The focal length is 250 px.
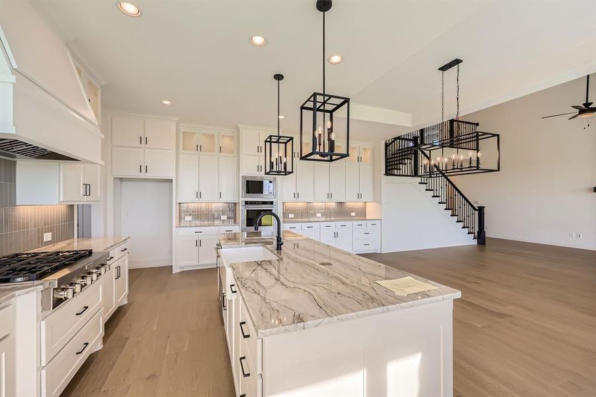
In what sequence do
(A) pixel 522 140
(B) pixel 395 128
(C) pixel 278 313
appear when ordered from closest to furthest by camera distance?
1. (C) pixel 278 313
2. (B) pixel 395 128
3. (A) pixel 522 140

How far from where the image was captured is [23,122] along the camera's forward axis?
60.1 inches

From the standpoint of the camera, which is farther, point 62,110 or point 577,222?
point 577,222

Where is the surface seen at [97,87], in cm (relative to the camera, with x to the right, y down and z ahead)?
(-259, -144, 323)

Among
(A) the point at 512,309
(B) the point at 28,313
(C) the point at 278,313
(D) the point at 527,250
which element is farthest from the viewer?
(D) the point at 527,250

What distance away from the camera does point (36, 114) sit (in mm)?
1642

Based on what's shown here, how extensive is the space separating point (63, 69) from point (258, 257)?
2404 millimetres

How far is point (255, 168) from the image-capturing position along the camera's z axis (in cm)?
534

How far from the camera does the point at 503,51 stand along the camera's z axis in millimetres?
2846

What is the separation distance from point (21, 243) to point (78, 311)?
109 centimetres

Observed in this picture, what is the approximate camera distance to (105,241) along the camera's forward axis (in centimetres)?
296

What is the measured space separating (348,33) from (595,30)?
98.6 inches

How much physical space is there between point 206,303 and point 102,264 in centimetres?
149

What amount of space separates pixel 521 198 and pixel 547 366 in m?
7.91

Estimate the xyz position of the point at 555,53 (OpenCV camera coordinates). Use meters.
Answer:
(3.02, -1.70, 2.94)

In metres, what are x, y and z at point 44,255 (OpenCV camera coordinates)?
(-2.18, 0.49, 2.15)

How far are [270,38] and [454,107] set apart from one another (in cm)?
350

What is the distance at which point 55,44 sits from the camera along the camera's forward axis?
2131 millimetres

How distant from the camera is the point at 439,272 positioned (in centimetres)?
473

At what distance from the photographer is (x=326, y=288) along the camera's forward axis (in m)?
1.42

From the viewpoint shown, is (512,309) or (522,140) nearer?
(512,309)

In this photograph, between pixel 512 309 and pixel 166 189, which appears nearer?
pixel 512 309

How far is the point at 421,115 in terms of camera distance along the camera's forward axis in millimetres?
4785
